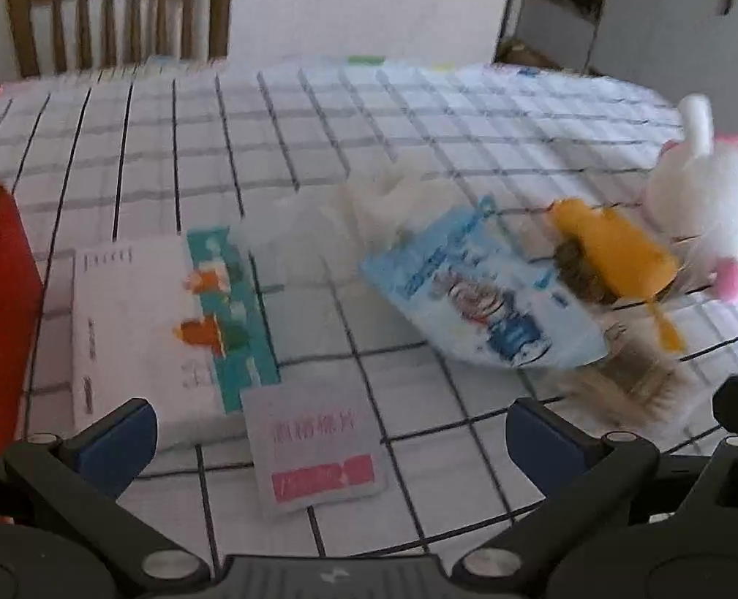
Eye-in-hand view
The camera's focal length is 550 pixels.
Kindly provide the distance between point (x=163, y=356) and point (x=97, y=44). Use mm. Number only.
1010
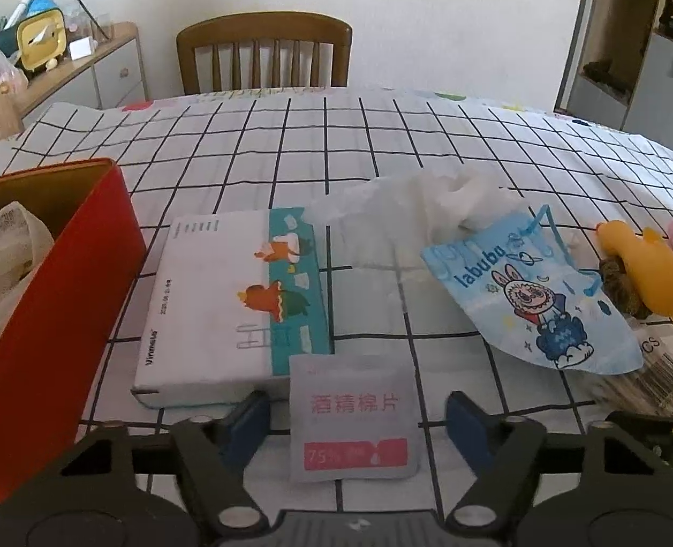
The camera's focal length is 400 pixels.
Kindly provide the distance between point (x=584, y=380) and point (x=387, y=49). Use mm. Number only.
1076
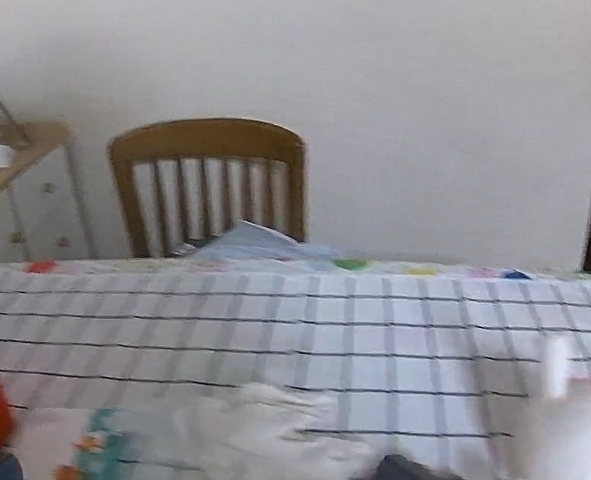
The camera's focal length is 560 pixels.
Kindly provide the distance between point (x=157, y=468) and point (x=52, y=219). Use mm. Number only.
936
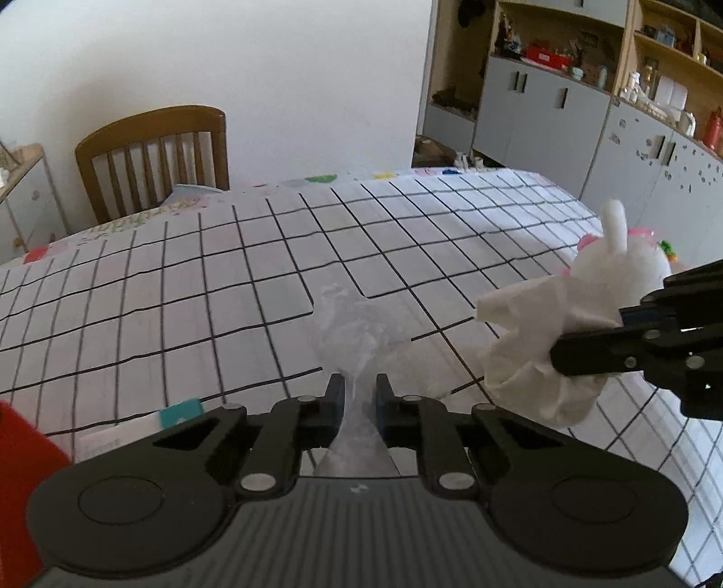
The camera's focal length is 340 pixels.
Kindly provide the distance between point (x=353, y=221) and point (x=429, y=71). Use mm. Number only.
2816
